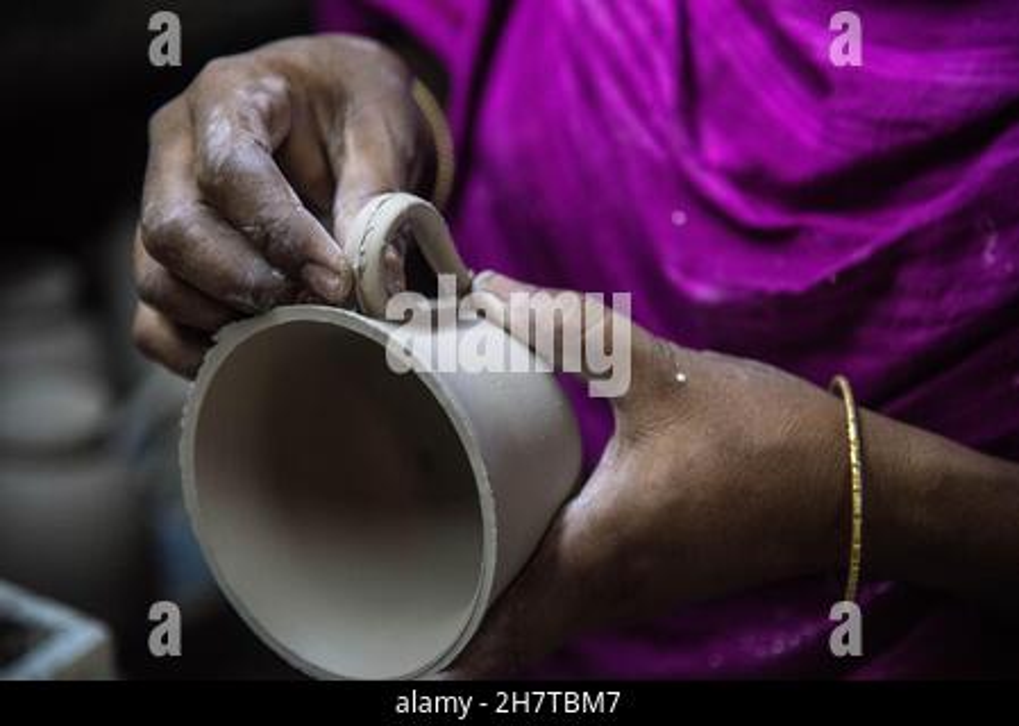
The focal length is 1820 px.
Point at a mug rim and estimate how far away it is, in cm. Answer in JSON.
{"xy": [450, 414], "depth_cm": 41.8}
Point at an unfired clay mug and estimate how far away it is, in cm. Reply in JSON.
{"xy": [368, 473], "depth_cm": 50.6}
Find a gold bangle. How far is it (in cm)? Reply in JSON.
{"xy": [854, 484], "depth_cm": 45.8}
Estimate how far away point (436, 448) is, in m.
0.509
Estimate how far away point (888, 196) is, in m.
0.483
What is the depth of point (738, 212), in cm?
50.5
